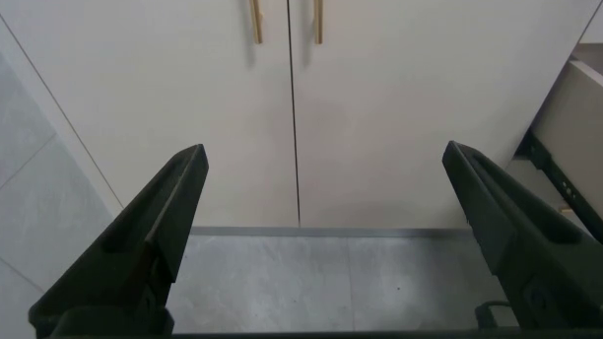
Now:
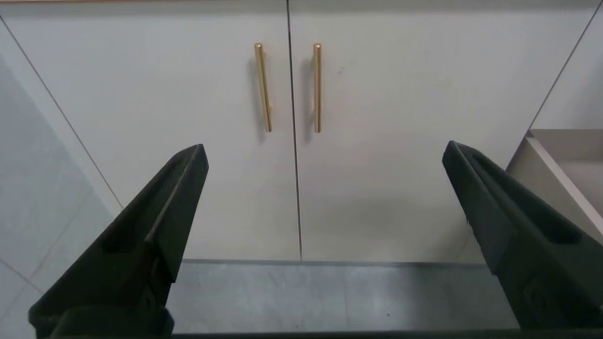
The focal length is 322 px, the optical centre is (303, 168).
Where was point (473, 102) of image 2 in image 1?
[508, 7]
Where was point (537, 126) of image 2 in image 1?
[584, 42]
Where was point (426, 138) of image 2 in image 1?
[448, 60]
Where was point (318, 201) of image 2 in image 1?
[319, 149]
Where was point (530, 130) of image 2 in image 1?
[574, 52]
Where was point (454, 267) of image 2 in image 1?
[470, 238]
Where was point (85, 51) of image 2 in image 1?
out of view
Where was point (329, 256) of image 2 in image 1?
[331, 222]
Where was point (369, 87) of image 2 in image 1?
out of view
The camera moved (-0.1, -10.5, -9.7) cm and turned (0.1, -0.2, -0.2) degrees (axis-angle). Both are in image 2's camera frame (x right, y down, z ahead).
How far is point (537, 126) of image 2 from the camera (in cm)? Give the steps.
Same point in image 1: (584, 42)
Lens distortion: small
Corrected for the turn = (584, 42) rotated by (-0.1, 0.2, 0.2) degrees = (586, 43)
Shift in y = 43 − 126 = -83 px
Pixels from centre = 43 − 168 = -125 px
Depth = (focal length × move down − pixels from centre × move ahead) / shift = (322 × (-10.5) − (-125) × (-9.7)) / (-83) = (-3381 − 1212.5) / (-83) = -4593.5 / (-83) = 55.3 cm
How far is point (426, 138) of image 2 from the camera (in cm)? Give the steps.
Same point in image 1: (448, 60)
Lens distortion: small
Corrected for the turn = (448, 60) rotated by (-0.1, 0.2, 0.2) degrees = (450, 61)
Shift in y = 61 − 138 = -77 px
Pixels from centre = 61 − 168 = -107 px
Depth = (focal length × move down − pixels from centre × move ahead) / shift = (322 × (-10.5) − (-107) × (-9.7)) / (-77) = (-3381 − 1037.9) / (-77) = -4418.9 / (-77) = 57.4 cm
